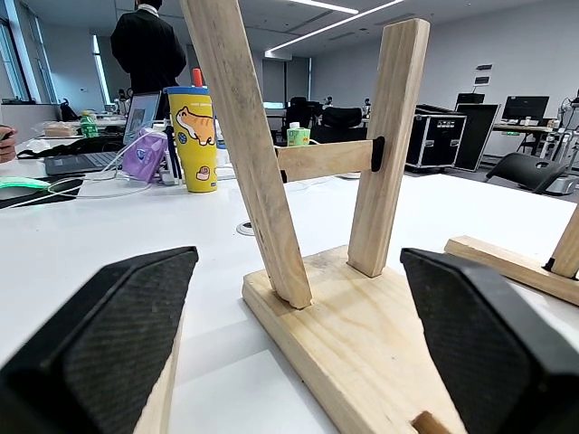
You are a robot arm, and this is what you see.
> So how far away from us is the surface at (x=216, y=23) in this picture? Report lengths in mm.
Around 138 mm
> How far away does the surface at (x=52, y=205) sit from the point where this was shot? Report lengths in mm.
Around 524 mm
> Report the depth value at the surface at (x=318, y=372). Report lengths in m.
Around 0.166 m
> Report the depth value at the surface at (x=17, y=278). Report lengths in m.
Around 0.287 m
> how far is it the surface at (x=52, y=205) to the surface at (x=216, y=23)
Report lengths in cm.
Around 57.5 cm
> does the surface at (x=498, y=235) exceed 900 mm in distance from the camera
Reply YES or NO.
NO
